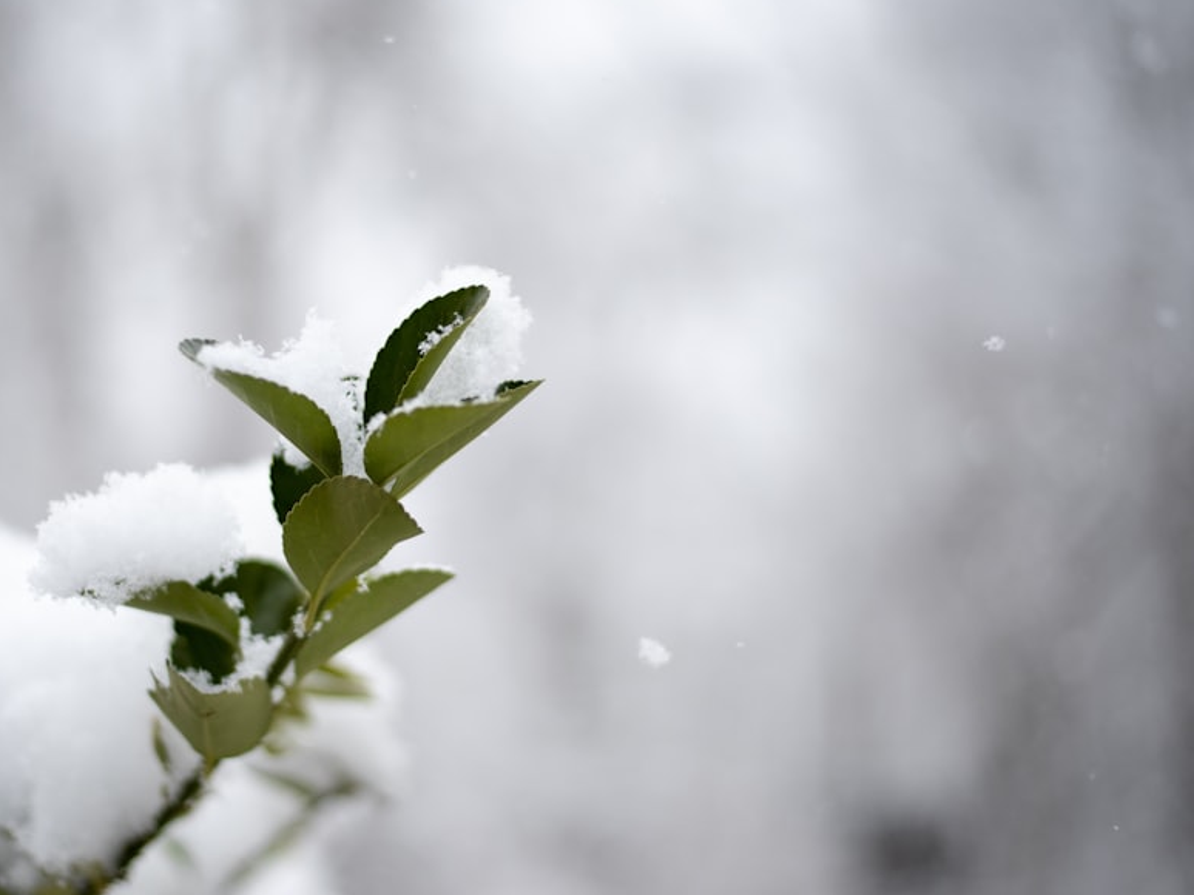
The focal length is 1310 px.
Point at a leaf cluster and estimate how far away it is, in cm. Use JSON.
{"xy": [321, 530], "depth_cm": 24.3}
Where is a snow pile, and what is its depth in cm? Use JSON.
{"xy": [136, 536], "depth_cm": 26.2}
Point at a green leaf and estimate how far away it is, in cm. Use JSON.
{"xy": [432, 435], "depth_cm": 23.5}
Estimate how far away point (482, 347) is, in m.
0.262
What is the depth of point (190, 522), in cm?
27.9
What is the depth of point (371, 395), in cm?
25.7
